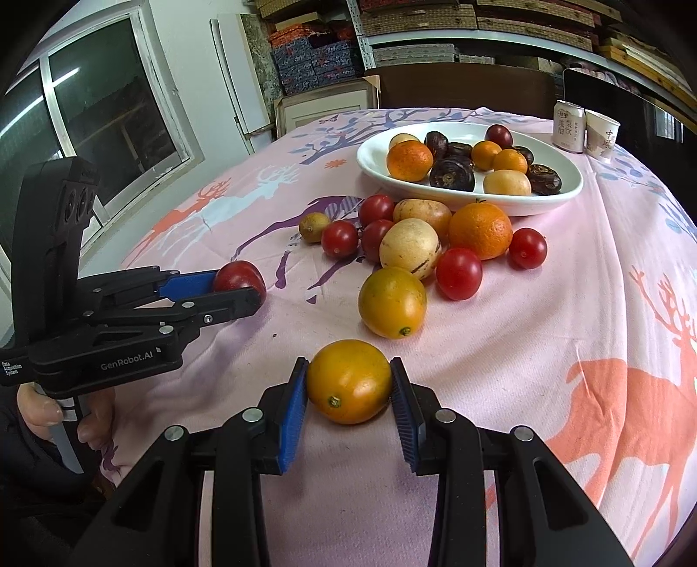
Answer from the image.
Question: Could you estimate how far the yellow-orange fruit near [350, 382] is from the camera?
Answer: 0.102 m

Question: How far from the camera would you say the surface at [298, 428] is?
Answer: 0.089 m

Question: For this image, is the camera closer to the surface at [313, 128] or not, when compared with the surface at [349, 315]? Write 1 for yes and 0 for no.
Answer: 0

